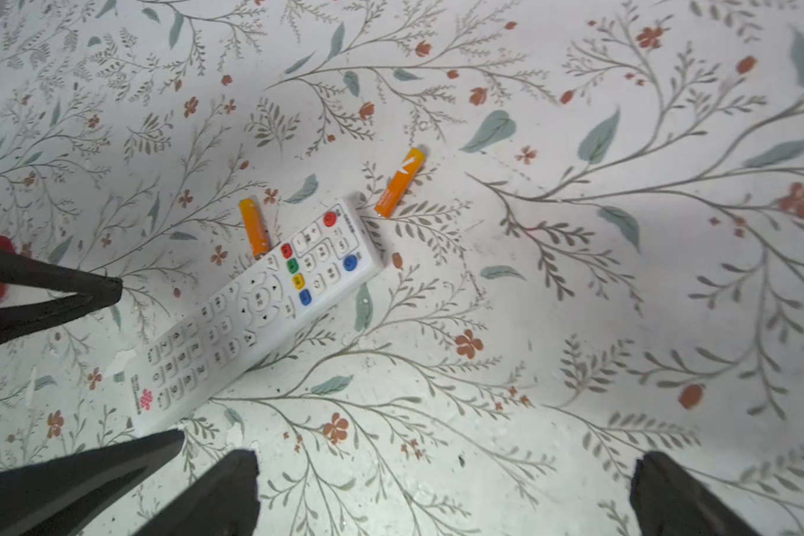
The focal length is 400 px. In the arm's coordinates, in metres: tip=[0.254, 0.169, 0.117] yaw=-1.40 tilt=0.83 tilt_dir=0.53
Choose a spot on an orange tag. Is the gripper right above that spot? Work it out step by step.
Orange tag: at (415, 158)
Going straight down, the gripper lands at: (524, 424)
Error right in the image ≈ -0.053 m
Error up in the image ≈ 0.137 m
Image right, in the arm's axes = (cos(yaw), sin(yaw)) = (cos(-1.40), sin(-1.40)) = (0.170, -0.985)
Image up, in the arm's axes = (-sin(yaw), cos(yaw)) = (0.985, 0.170)
Move = error right · image right + error up · image up = -0.053 · (0.170, -0.985) + 0.137 · (0.985, 0.170) = (0.126, 0.075) m
Goal = tip + move = (0.254, 0.169) + (0.126, 0.075) = (0.380, 0.244) m
Length of the move = √(0.126² + 0.075²) = 0.147 m
Lined up (within 0.02 m)? 0.147 ≥ 0.02, so no
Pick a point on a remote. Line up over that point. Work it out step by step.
Remote: at (325, 260)
Going straight down, the gripper lands at: (524, 424)
Error right in the image ≈ -0.107 m
Error up in the image ≈ 0.081 m
Image right, in the arm's axes = (cos(yaw), sin(yaw)) = (cos(-1.40), sin(-1.40)) = (0.170, -0.985)
Image up, in the arm's axes = (-sin(yaw), cos(yaw)) = (0.985, 0.170)
Move = error right · image right + error up · image up = -0.107 · (0.170, -0.985) + 0.081 · (0.985, 0.170) = (0.062, 0.119) m
Goal = tip + move = (0.254, 0.169) + (0.062, 0.119) = (0.316, 0.288) m
Length of the move = √(0.062² + 0.119²) = 0.134 m
Lined up before the move (within 0.02 m)? 0.134 ≥ 0.02, so no
